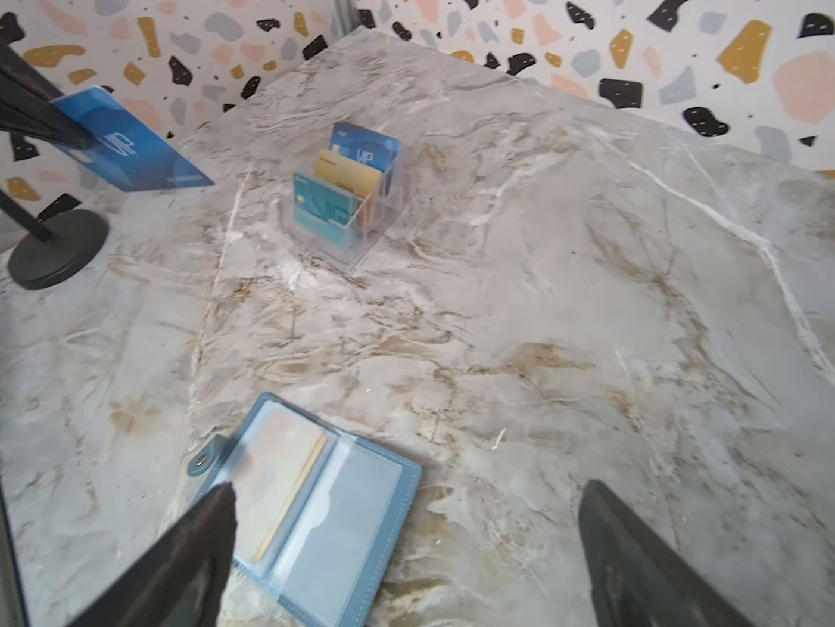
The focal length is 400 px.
Question: which way to nudge the arm for the blue VIP card at (128, 155), left or right
Answer: Measured against the claw, the blue VIP card at (128, 155) lies left.

Question: Would the jaws have to travel up or down in the wrist-cam image to be aimed directly at the blue VIP card at (128, 155)?
Answer: Seen from the hand camera, aiming at the blue VIP card at (128, 155) calls for a shift up.

Question: Suppose you drive the end effector forward by 30 centimeters. Would you still come up short of the blue VIP card at (128, 155)?
Answer: Nope

